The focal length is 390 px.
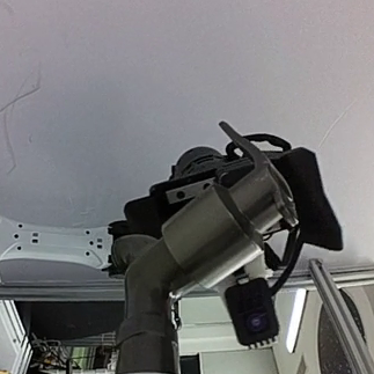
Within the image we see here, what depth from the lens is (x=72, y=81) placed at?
63.1 centimetres

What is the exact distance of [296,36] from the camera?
2.017 feet

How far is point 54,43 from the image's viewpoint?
601 mm

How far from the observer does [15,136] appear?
665 mm

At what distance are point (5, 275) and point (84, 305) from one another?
793 millimetres

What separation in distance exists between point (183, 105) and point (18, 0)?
1.091 ft

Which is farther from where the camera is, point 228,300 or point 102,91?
point 102,91

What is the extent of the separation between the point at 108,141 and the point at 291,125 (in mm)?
326

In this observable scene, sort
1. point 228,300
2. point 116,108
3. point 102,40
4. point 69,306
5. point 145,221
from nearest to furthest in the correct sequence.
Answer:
point 145,221
point 228,300
point 102,40
point 116,108
point 69,306

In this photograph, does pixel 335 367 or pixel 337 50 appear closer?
pixel 337 50

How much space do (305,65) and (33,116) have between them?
1.573 ft

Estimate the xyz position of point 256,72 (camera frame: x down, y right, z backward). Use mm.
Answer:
(-193, 118, -641)

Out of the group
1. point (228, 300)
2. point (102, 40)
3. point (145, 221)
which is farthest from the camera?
point (102, 40)

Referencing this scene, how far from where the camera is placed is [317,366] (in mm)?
3678

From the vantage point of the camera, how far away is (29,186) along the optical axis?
0.713 metres

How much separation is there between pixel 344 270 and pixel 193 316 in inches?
201.85

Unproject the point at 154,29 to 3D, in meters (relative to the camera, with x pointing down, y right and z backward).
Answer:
(-0.255, -0.049, -0.603)

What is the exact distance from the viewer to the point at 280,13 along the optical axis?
0.597m

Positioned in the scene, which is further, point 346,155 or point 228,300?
point 346,155

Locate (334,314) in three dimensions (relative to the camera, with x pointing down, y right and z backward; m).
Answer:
(0.236, 0.284, -0.690)

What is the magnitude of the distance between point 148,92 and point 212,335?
18.751 ft

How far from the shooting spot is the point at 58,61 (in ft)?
2.012

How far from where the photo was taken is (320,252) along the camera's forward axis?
814 millimetres
